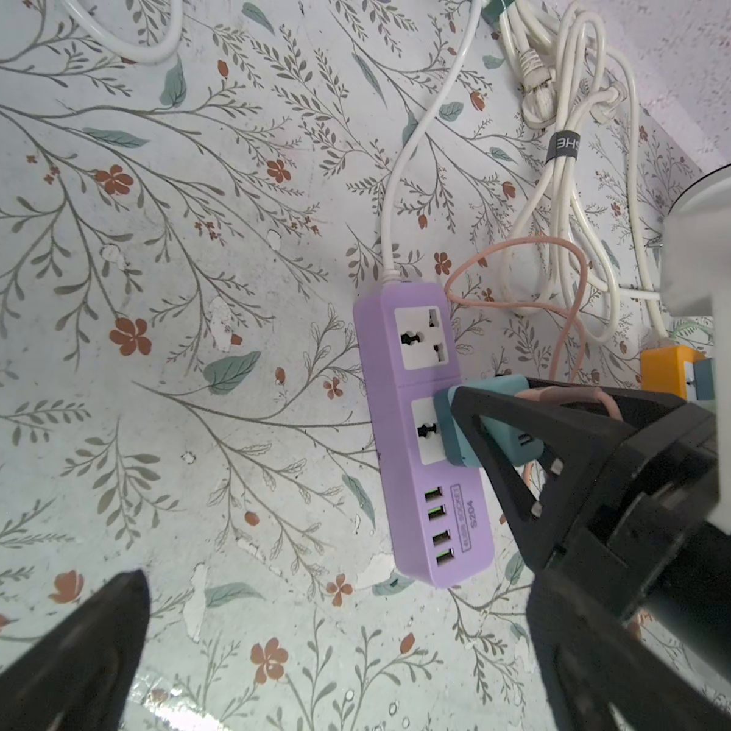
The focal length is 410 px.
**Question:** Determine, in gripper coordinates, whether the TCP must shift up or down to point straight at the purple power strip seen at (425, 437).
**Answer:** down

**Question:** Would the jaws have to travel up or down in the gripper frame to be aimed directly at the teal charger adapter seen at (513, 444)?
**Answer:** down

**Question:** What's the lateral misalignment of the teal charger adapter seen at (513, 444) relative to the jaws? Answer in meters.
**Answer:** 0.073 m to the right

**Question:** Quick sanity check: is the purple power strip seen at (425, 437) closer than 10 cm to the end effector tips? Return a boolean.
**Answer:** false

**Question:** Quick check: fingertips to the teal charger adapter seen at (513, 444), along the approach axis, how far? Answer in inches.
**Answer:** about 3.3 in

